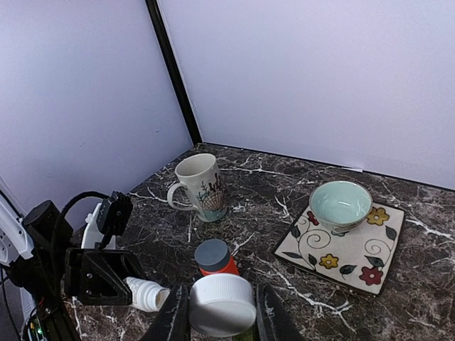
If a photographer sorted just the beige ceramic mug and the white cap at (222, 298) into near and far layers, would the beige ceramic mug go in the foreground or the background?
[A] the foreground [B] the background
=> B
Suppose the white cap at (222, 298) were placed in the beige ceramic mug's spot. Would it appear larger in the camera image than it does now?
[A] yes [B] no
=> B
